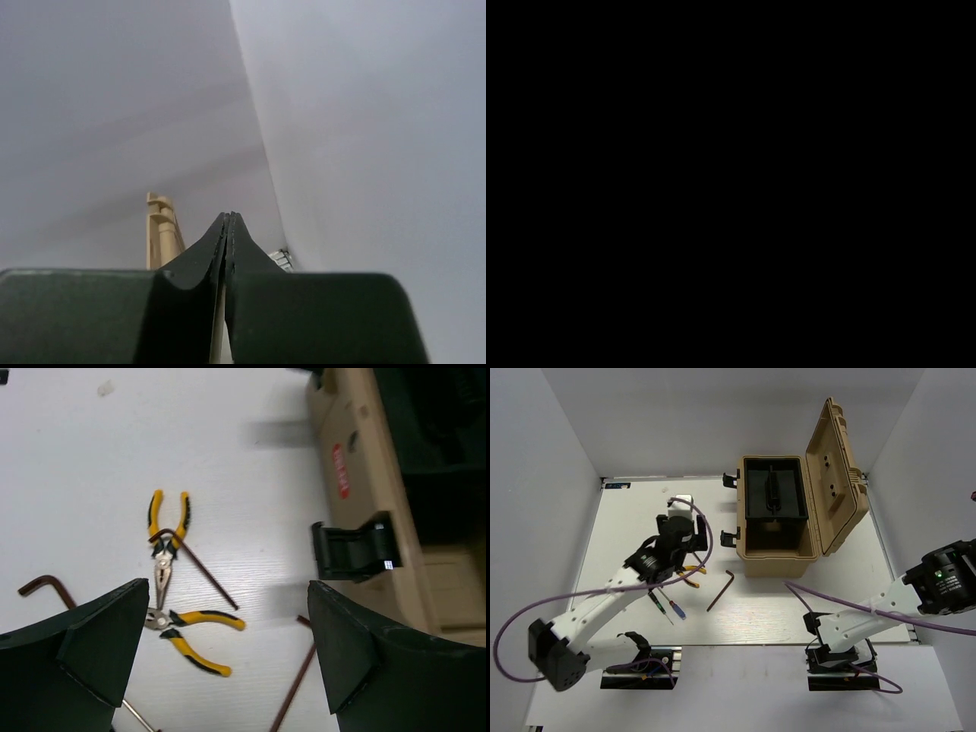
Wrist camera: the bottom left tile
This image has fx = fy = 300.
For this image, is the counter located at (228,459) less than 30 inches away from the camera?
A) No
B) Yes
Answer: B)
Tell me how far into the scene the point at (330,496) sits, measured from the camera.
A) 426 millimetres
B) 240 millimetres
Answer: A)
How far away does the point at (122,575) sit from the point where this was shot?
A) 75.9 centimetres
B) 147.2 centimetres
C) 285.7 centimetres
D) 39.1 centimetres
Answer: D)
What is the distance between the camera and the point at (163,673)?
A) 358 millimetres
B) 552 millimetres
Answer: A)
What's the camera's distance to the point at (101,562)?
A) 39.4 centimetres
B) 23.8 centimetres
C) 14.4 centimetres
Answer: A)
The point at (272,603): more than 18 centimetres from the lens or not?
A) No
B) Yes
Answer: B)
